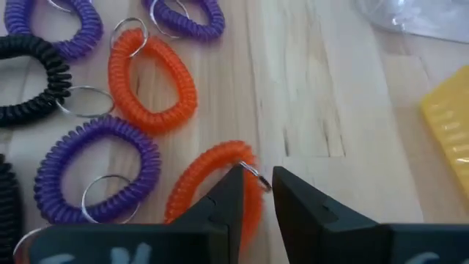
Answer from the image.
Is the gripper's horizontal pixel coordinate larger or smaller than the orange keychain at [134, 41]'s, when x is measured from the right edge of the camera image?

smaller

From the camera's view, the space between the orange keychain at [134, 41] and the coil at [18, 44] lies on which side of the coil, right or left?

right

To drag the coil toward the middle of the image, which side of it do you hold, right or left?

right

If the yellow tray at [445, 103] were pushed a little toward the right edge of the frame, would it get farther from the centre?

yes

